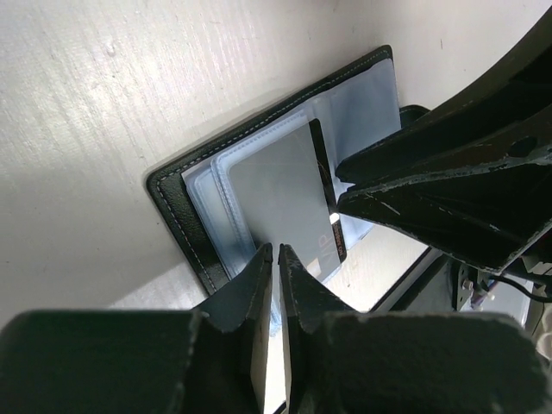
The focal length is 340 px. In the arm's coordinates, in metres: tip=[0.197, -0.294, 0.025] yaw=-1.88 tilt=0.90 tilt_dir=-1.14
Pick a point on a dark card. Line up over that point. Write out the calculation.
Dark card: at (276, 181)
Where the gripper would land: (249, 239)
Error right in the image ≈ 0.008 m
Error up in the image ≈ 0.029 m
Image right, in the arm's axes = (cos(yaw), sin(yaw)) = (cos(-1.88), sin(-1.88)) = (-0.304, -0.953)
Image up, in the arm's axes = (-sin(yaw), cos(yaw)) = (0.953, -0.304)
Move = error right * image right + error up * image up = 0.008 * (-0.304, -0.953) + 0.029 * (0.953, -0.304) = (0.025, -0.016) m
Goal = tip + move = (0.197, -0.294) + (0.025, -0.016) = (0.222, -0.310) m
Distance to move = sqrt(0.025^2 + (-0.016)^2) = 0.030 m
Lined up already (within 0.02 m)? 0.030 >= 0.02, so no
